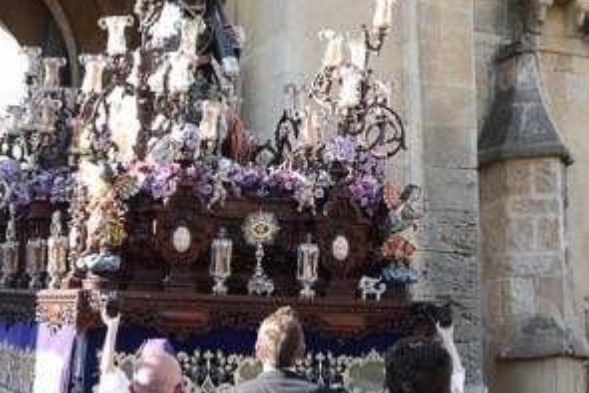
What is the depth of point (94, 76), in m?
9.305
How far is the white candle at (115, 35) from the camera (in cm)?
908.6
